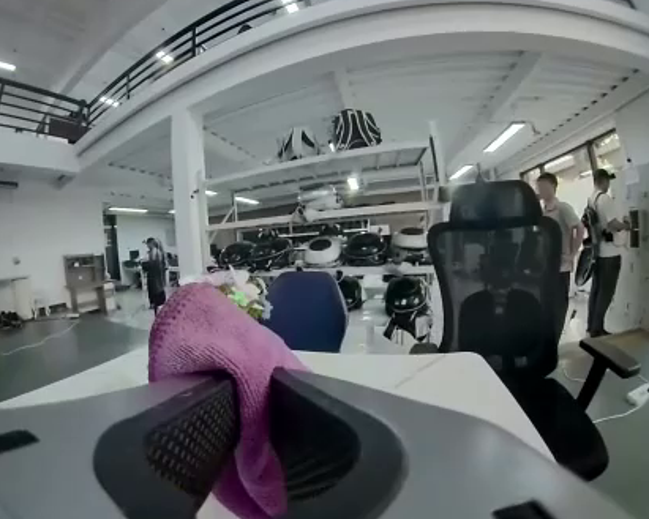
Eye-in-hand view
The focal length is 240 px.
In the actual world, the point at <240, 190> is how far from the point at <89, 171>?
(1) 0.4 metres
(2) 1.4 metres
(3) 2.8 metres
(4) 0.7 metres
3
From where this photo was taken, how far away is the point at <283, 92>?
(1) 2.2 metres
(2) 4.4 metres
1
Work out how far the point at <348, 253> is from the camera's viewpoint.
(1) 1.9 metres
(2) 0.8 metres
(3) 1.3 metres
1
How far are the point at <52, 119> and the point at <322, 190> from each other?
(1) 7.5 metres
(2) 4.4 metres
2
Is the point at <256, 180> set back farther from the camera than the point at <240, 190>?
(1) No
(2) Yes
1
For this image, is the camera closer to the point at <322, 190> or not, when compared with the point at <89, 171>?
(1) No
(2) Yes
2
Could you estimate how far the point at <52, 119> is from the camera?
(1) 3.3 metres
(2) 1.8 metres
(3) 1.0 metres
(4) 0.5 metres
2
